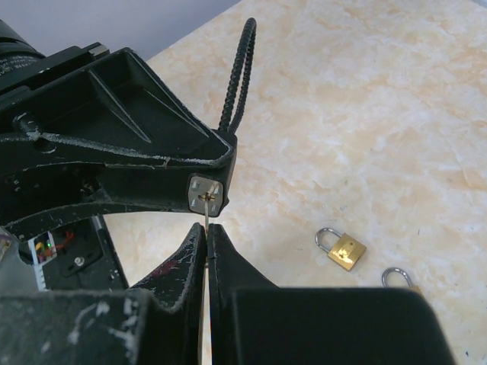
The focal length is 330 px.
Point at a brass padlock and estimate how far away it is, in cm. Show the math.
Pixel: (347, 251)
Edges: (317, 232), (358, 259)
Apparent size = sqrt((358 - 317)**2 + (259 - 232)**2) = 49 px
Physical size ~ 6.0 cm
Distance from the camera = focal length * physical size / apparent size = 330 * 6.0 / 49 = 40.4 cm
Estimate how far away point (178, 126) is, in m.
0.156
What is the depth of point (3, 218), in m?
0.174
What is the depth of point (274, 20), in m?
0.649
